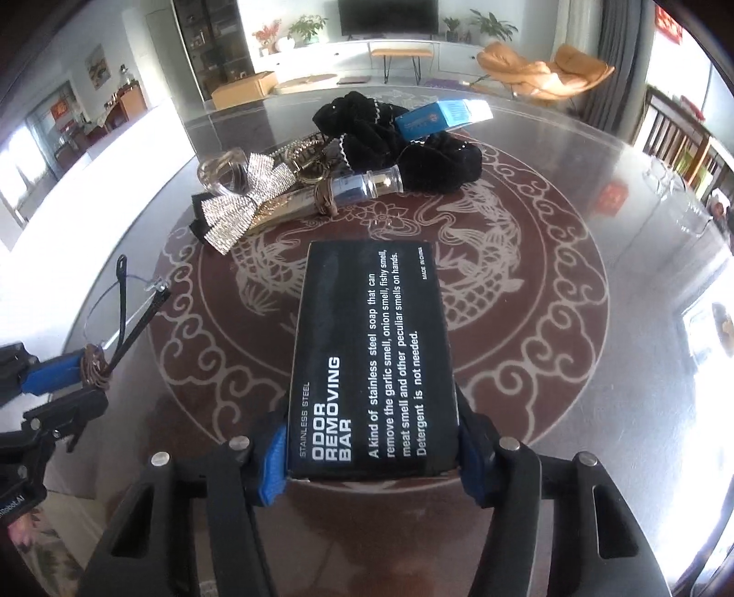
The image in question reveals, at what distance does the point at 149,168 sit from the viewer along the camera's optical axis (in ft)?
0.766

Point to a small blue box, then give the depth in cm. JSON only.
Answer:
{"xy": [431, 117], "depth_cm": 17.1}

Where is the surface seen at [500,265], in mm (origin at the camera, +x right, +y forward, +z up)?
(87, 174, 33)

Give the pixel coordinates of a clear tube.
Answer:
[358,186]

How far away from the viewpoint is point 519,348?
0.146 m

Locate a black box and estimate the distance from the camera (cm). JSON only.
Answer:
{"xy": [372, 358], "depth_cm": 10.6}

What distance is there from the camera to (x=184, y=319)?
0.571ft

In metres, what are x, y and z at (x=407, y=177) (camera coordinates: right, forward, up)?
(0.029, 0.202, 0.107)

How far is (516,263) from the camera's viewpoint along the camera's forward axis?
6.87 inches

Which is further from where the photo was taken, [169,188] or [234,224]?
[169,188]

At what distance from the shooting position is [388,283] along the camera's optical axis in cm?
12.4

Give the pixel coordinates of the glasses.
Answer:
[124,312]

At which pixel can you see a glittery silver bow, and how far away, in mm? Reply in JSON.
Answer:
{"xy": [243, 207], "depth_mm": 179}

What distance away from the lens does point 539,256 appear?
176 mm

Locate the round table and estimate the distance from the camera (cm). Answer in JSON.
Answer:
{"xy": [574, 368], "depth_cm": 13.6}

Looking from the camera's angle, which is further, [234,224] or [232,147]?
[232,147]

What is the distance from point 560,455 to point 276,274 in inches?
8.22

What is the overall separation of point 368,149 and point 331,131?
0.044 m

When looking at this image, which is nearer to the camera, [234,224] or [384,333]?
[384,333]

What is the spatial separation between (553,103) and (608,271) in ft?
8.149

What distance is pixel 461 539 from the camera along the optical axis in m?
0.101

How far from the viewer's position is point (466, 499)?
111mm

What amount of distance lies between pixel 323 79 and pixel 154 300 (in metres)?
2.590
